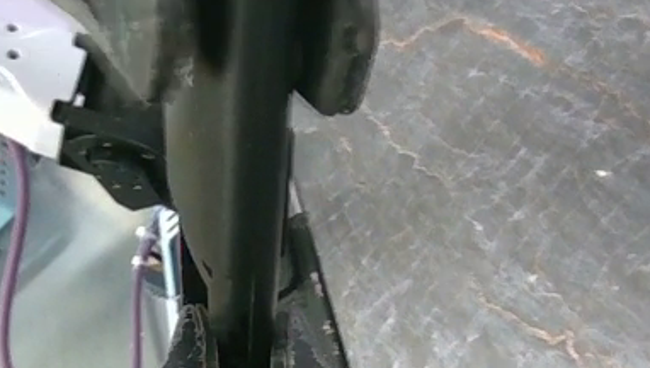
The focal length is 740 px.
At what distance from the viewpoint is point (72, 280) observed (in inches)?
24.47

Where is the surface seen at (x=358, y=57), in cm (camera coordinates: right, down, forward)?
(0.4, -1.6, 9.6)

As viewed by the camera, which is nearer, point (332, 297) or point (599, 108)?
point (599, 108)

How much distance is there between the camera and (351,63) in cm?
9.7

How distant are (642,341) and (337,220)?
0.634 feet

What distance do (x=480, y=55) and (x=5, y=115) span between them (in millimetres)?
272

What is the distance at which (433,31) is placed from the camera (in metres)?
0.474

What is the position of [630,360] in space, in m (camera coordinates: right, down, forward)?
(0.127, 0.074, 0.313)

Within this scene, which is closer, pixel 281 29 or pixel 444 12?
pixel 281 29

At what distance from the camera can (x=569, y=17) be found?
0.414m

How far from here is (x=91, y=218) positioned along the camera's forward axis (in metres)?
0.645

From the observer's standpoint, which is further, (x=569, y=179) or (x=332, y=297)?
(x=332, y=297)

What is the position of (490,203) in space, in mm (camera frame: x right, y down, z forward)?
(85, 11, 391)

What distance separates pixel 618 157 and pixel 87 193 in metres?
0.474

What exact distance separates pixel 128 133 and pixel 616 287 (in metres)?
0.258

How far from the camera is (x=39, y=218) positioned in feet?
2.323

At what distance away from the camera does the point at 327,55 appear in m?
0.097

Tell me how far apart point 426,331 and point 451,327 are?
0.57 inches

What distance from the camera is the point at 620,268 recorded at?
13.13 inches

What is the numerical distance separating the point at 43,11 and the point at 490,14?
0.260m

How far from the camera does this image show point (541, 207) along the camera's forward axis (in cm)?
37.1

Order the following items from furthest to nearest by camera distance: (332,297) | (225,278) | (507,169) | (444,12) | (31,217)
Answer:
(31,217) > (444,12) > (332,297) > (507,169) > (225,278)

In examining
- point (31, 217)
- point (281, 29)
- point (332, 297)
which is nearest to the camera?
point (281, 29)
